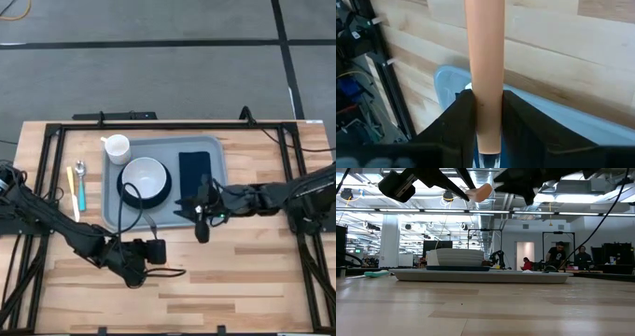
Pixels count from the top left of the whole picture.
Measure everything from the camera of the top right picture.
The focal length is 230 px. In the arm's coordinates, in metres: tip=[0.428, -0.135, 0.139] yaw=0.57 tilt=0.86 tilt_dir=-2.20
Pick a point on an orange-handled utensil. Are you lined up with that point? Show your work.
Orange-handled utensil: pixel (484, 23)
Going straight down, the gripper lands at: (611, 14)
Offset right in the picture ≈ -0.001 m
Offset up in the picture ≈ 0.042 m (as if seen from straight overhead; perspective puts the point's pixel below the landing spot)
Picture right, in the arm's axes = (cos(yaw), sin(yaw)) = (cos(0.57), sin(0.57)) = (0.842, 0.540)
Picture up, in the arm's axes = (-sin(yaw), cos(yaw)) = (-0.540, 0.842)
Move = offset right × picture right + offset up × picture up = -0.001 × (0.842, 0.540) + 0.042 × (-0.540, 0.842) = (-0.024, 0.035) m
Goal = tip + move = (0.428, -0.135) + (-0.024, 0.035) = (0.404, -0.100) m
Length of the move = √((-0.024)² + 0.035²) = 0.042 m
Lined up (within 0.02 m)? 0.042 ≥ 0.02, so no
